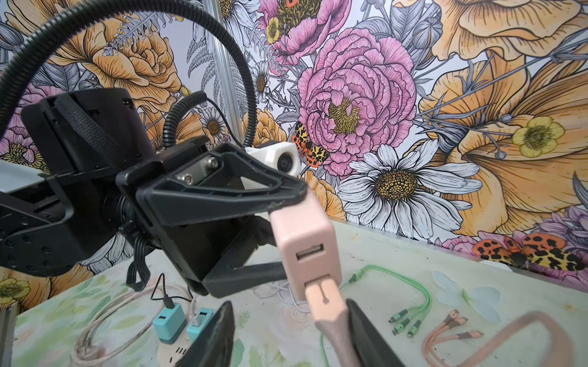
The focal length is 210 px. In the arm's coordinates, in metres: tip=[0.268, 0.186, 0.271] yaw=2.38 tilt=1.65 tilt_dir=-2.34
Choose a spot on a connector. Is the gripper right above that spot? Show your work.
Connector: pixel (325, 302)
Going straight down, the gripper lands at: (289, 309)
Offset right in the image ≈ 0.016 m
Offset up in the image ≈ -0.004 m
Image right, in the arm's axes = (cos(yaw), sin(yaw)) = (cos(2.38), sin(2.38)) = (-0.724, 0.690)
Image up, in the arm's axes = (-sin(yaw), cos(yaw)) = (-0.690, -0.724)
Move = offset right × image right + offset up × image up = 0.016 × (-0.724, 0.690) + (-0.004) × (-0.690, -0.724) = (-0.009, 0.014) m
Target = tip + move = (0.268, 0.186) + (-0.009, 0.014) = (0.259, 0.200) m
Length of the move = √((-0.009)² + 0.014²) = 0.017 m
Lined up (within 0.02 m)? 0.017 < 0.02, so yes
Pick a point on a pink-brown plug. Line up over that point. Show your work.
Pink-brown plug: pixel (302, 242)
Going straight down, the gripper lands at: (289, 309)
Offset right in the image ≈ 0.009 m
Offset up in the image ≈ 0.005 m
Image right, in the arm's axes = (cos(yaw), sin(yaw)) = (cos(2.38), sin(2.38)) = (-0.724, 0.690)
Image up, in the arm's axes = (-sin(yaw), cos(yaw)) = (-0.690, -0.724)
Move = offset right × image right + offset up × image up = 0.009 × (-0.724, 0.690) + 0.005 × (-0.690, -0.724) = (-0.010, 0.003) m
Target = tip + move = (0.268, 0.186) + (-0.010, 0.003) = (0.258, 0.189) m
Length of the move = √((-0.010)² + 0.003²) = 0.010 m
Lined up to begin with (within 0.02 m)? 0.010 < 0.02, so yes
